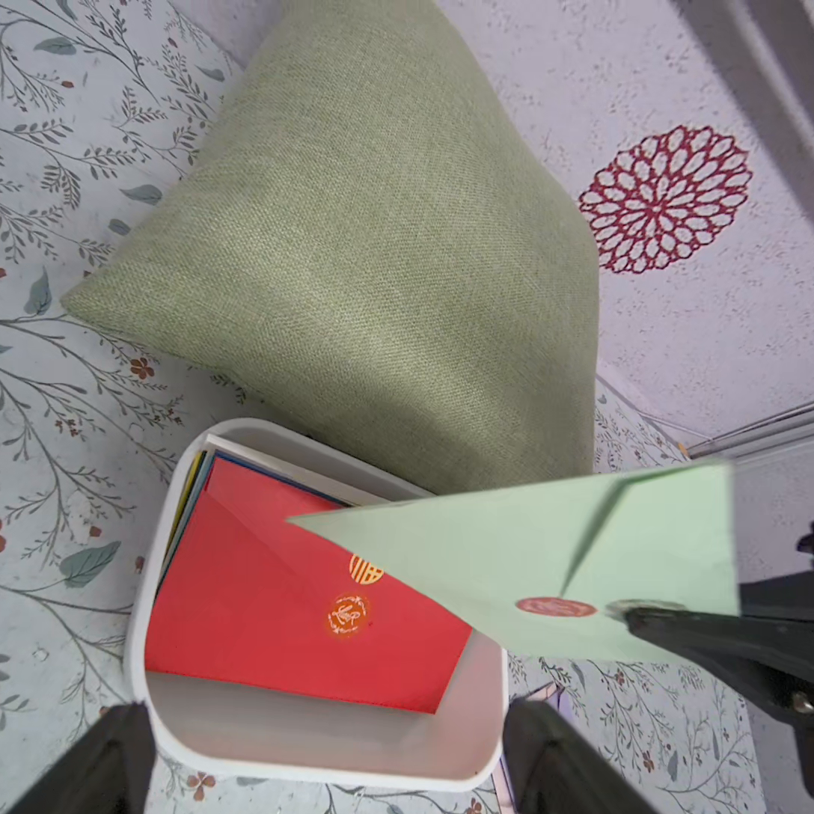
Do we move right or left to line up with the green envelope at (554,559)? right
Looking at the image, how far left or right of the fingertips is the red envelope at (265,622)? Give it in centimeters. About 4.1 cm to the left, I think.
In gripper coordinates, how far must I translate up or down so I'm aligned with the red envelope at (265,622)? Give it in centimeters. You'd move 11.2 cm down.
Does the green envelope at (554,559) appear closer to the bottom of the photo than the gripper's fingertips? No.
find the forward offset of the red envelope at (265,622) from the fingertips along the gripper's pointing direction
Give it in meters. 0.137 m or so.
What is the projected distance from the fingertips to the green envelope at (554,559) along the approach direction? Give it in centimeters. It's 6.6 cm.
